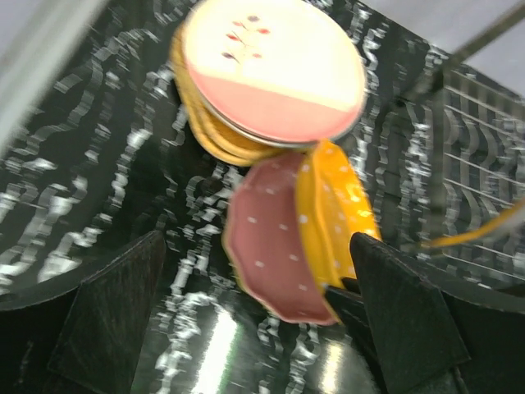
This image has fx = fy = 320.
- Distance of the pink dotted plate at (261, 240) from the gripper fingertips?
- 0.206 meters
